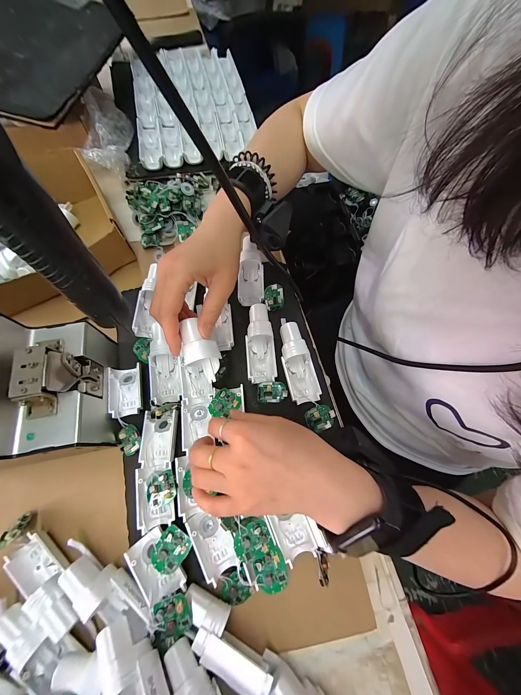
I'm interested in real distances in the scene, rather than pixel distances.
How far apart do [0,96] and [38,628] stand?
0.615 meters

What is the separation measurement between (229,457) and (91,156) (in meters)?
0.492

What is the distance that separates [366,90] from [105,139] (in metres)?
0.408

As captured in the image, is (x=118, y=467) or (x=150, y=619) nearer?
(x=150, y=619)

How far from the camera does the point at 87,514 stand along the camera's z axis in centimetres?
27.7

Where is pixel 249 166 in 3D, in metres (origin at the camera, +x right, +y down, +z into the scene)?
(-0.011, -0.190, 0.269)

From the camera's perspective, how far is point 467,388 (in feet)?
0.712

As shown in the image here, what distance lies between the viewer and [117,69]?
21.16 inches

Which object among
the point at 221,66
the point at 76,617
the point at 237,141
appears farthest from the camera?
the point at 221,66

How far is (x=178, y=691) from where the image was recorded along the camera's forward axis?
19.6 centimetres

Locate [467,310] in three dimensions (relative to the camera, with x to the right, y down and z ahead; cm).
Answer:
(17.1, -3.0, 21.0)

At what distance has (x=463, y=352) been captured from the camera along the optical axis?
0.714 feet

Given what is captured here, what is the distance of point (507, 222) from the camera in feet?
0.535

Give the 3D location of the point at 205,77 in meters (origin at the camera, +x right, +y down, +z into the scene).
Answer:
(-0.110, -0.540, 0.511)

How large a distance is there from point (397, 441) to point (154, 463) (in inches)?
13.43

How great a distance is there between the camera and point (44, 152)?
367 mm

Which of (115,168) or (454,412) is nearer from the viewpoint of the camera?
(454,412)

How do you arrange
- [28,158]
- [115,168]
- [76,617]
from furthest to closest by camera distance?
[115,168]
[28,158]
[76,617]

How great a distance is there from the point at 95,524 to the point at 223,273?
0.968 feet

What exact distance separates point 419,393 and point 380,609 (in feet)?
0.698

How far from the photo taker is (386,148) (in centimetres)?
24.6

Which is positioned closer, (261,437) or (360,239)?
(261,437)

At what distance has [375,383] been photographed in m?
0.367
